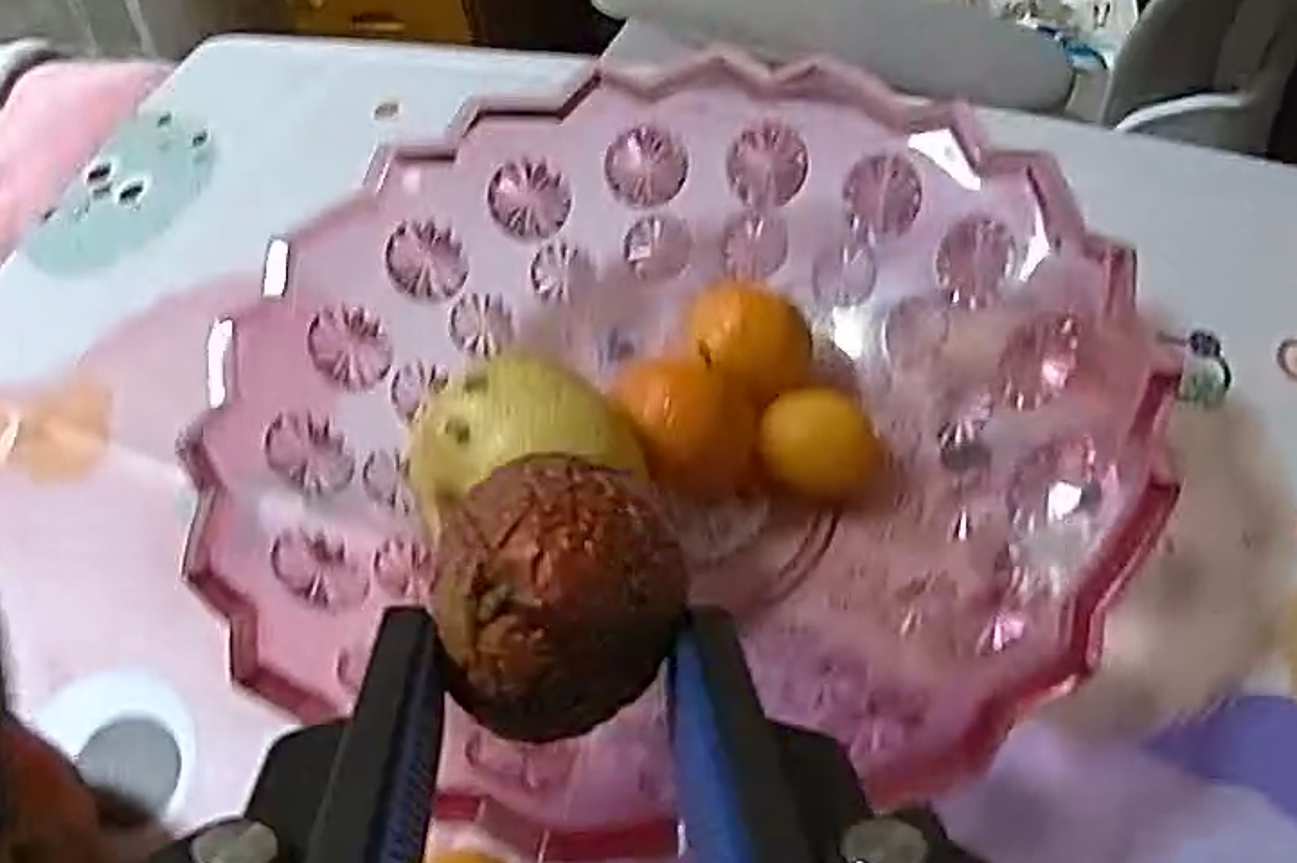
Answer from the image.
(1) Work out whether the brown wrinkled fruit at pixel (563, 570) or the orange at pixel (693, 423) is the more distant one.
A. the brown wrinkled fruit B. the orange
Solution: B.
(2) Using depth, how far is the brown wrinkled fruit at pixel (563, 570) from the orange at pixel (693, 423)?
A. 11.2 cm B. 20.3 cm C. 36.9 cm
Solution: B.
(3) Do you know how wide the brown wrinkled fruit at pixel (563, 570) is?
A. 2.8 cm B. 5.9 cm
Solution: A.
